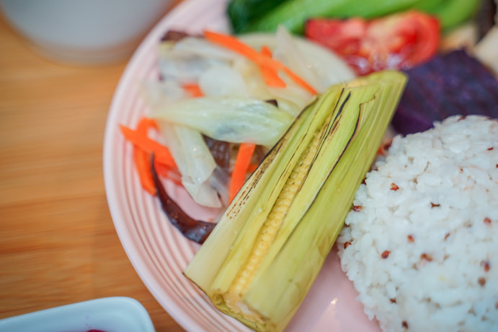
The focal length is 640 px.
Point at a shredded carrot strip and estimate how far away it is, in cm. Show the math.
Location: (256, 56)
Endpoints: (205, 30), (315, 91)
Size in pixels = √((315 - 205)² + (91 - 30)²) = 126 px
Real size ≈ 4.7 cm
Distance = focal length · real size / size in pixels = 640 · 4.7 / 126 = 23.9 cm
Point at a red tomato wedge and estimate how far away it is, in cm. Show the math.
Location: (379, 40)
Endpoints: (305, 36), (438, 40)
Size in pixels = √((438 - 305)² + (40 - 36)²) = 133 px
Real size ≈ 5.5 cm
Distance = focal length · real size / size in pixels = 640 · 5.5 / 133 = 26.5 cm
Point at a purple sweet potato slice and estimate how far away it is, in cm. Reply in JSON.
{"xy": [451, 93], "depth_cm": 24.4}
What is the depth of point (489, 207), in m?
0.195
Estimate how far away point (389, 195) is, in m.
0.203
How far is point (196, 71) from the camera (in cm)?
24.7
